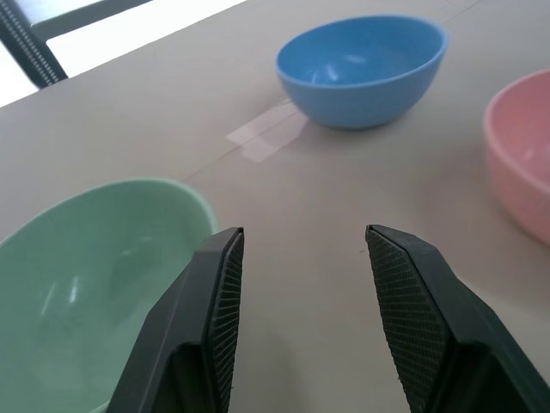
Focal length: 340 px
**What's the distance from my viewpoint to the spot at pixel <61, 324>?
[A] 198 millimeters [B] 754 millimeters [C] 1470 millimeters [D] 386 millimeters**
A

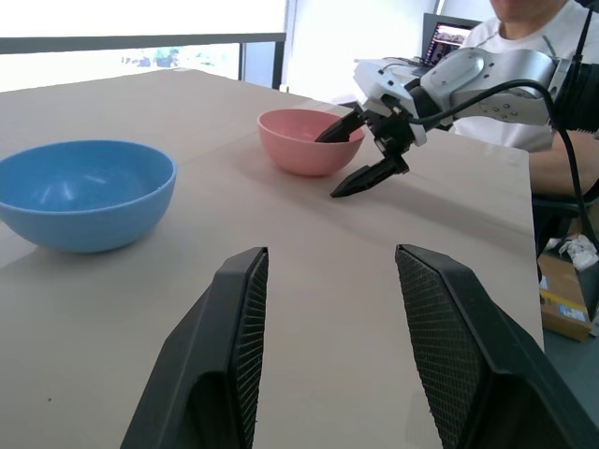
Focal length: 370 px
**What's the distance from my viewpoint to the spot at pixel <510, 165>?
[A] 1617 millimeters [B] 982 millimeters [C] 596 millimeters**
C

